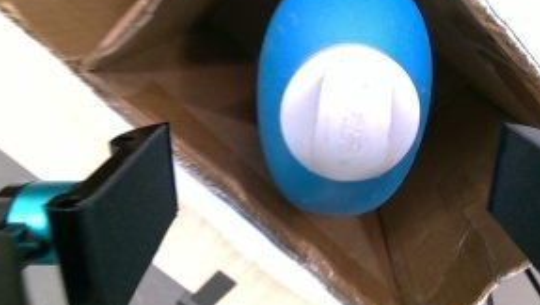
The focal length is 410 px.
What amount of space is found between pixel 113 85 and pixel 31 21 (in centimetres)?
3.1

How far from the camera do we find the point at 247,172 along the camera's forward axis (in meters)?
0.159

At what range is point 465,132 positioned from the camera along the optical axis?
0.219 metres

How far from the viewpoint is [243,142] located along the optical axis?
17.6cm

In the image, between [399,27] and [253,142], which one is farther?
[253,142]

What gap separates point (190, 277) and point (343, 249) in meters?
0.242

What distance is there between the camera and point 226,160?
0.502ft

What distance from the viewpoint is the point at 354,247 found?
18.1cm

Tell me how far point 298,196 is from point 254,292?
266 mm

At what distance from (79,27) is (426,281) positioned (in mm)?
171

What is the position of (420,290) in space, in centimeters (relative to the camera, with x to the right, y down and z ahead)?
(6.5, 5.9, 17.3)

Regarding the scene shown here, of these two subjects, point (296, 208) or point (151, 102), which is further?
point (296, 208)

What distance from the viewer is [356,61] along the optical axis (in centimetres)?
9.5

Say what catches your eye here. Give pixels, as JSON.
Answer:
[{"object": "round white cap", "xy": [350, 123]}]

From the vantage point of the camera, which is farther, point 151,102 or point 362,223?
point 362,223

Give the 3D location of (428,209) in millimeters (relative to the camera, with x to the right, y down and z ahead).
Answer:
(80, 29, 204)

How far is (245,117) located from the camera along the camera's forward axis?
19.6cm

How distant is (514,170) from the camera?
91mm
